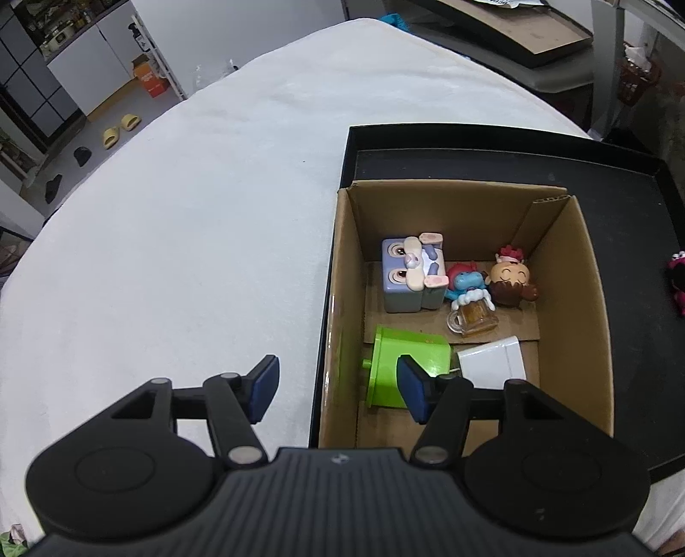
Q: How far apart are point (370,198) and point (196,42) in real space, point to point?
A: 145 centimetres
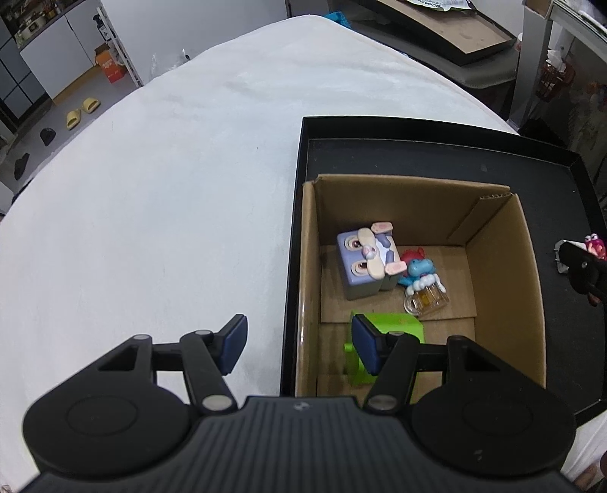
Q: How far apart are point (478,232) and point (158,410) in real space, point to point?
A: 25 centimetres
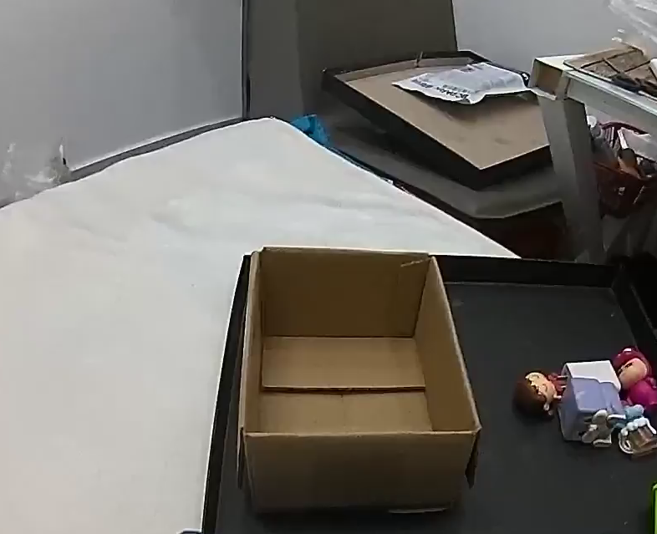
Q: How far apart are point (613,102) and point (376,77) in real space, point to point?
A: 57 centimetres
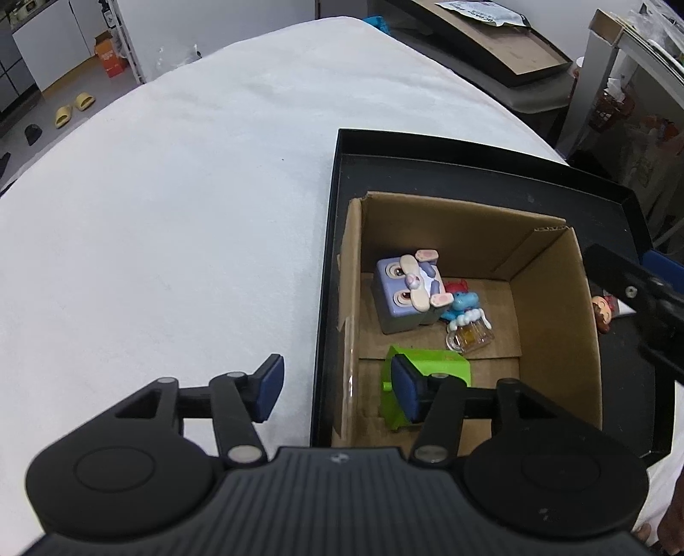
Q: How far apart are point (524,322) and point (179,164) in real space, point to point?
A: 39 centimetres
